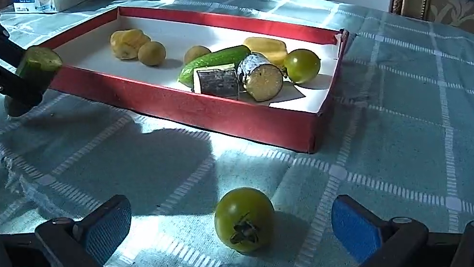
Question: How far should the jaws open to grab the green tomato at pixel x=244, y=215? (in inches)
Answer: 1.2 in

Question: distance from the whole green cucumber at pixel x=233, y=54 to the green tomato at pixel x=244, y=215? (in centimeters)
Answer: 18.9 cm

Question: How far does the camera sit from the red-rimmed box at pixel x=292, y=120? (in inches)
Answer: 9.8 in

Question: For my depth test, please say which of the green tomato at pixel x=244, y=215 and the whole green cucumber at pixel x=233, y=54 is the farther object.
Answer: the whole green cucumber

